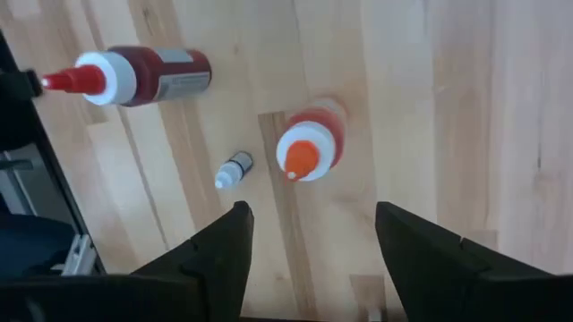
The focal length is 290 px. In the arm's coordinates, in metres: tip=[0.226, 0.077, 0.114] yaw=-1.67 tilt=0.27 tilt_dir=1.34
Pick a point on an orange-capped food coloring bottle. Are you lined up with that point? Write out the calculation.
Orange-capped food coloring bottle: pixel (306, 148)
Going straight down, the gripper lands at: (345, 135)
Gap right in the image ≈ -0.009 m
Gap up in the image ≈ 0.017 m (as if seen from straight overhead; perspective puts the point's pixel below the landing spot)
Image right, in the arm's axes = (cos(yaw), sin(yaw)) = (cos(-1.67), sin(-1.67)) = (-0.099, -0.995)
Image up, in the arm's axes = (-sin(yaw), cos(yaw)) = (0.995, -0.099)
Move = gap right · image right + gap up · image up = -0.009 · (-0.099, -0.995) + 0.017 · (0.995, -0.099) = (0.018, 0.007) m
Goal = tip + move = (0.226, 0.077) + (0.018, 0.007) = (0.244, 0.084) m
Length of the move = √(0.018² + 0.007²) = 0.019 m
Lined up (within 0.02 m)? 0.019 < 0.02, so yes
